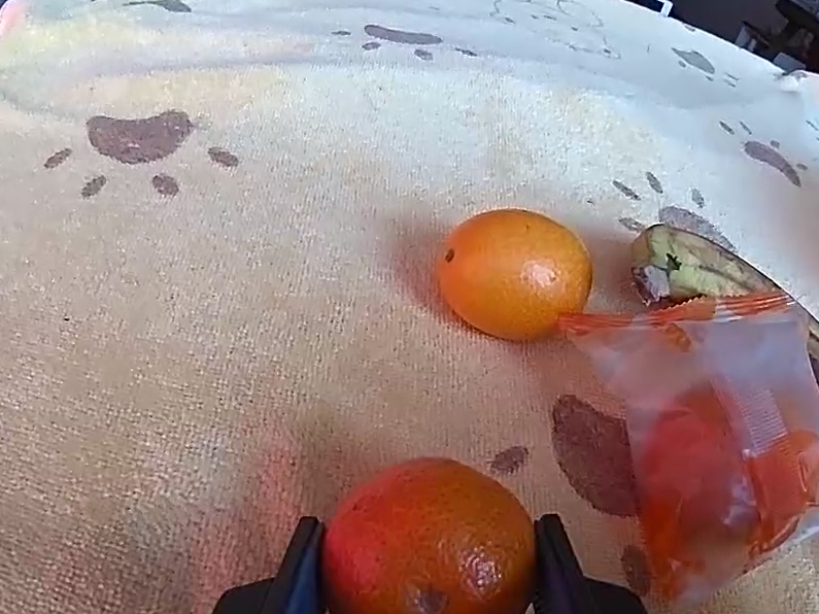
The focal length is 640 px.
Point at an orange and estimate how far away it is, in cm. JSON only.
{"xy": [425, 553], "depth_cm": 10.0}
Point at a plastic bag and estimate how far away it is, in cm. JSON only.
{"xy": [746, 470], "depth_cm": 13.3}
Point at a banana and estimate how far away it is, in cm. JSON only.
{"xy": [689, 265], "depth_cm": 19.8}
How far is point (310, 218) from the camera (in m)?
0.20
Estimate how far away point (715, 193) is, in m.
0.30
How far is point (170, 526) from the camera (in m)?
0.13
